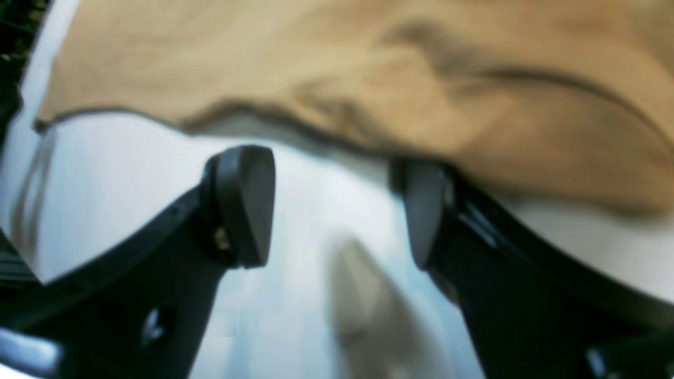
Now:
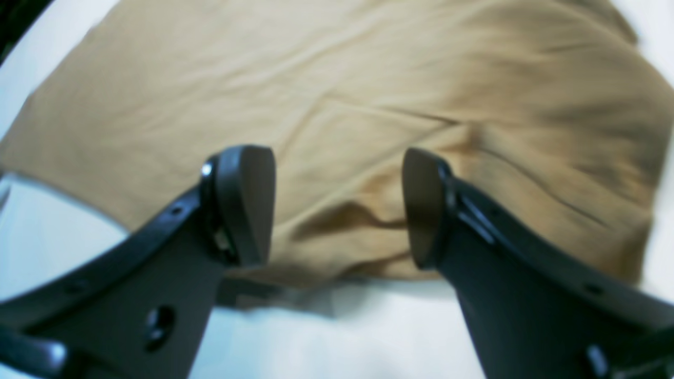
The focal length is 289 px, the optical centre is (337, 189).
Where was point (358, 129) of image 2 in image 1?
out of view
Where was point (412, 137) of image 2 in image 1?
out of view
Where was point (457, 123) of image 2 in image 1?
out of view
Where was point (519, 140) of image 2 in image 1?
out of view
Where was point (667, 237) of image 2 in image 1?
out of view
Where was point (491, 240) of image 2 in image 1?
on the gripper
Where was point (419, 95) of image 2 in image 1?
out of view
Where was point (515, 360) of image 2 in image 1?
on the gripper
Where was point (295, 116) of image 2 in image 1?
out of view
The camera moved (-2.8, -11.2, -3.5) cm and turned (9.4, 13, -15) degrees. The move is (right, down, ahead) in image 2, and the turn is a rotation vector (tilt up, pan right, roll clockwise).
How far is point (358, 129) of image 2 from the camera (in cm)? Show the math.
Match in image 1: out of view, so can't triangulate
Estimated depth ≈ 24.8 cm
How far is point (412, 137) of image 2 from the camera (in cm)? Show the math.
Match in image 1: out of view, so can't triangulate
Estimated depth ≈ 23.4 cm
